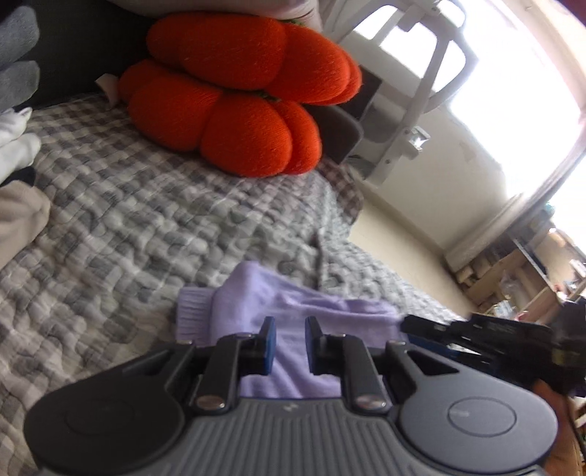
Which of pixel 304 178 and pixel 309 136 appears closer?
pixel 309 136

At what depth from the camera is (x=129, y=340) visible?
150 millimetres

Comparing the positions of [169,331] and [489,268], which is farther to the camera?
[489,268]

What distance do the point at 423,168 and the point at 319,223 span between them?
2065 millimetres

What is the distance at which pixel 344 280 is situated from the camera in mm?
297

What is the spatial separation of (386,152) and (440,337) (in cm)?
75.8

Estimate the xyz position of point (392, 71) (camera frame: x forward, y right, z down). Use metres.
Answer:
(0.669, 0.322, -0.585)

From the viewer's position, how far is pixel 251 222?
284mm

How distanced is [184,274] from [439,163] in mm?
2373

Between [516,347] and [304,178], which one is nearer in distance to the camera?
[516,347]

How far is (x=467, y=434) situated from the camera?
0.044 m

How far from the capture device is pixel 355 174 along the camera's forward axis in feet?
2.861

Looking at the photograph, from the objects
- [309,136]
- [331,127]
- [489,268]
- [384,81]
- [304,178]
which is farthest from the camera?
[489,268]

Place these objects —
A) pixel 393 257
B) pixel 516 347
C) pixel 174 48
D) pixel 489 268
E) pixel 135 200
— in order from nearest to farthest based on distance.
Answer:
pixel 516 347
pixel 135 200
pixel 174 48
pixel 393 257
pixel 489 268

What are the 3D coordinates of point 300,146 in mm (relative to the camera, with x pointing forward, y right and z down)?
(402, 16, -173)

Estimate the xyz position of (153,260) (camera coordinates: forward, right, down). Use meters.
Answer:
(0.199, -0.109, 0.002)

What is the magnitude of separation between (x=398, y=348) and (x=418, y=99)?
880mm

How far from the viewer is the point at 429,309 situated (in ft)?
1.302

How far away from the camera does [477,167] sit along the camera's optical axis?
75.68 inches

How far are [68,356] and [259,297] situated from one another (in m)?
0.140

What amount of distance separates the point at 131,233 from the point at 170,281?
0.181 feet

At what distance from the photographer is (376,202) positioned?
2238 millimetres

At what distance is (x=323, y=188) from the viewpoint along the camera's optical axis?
0.560 m
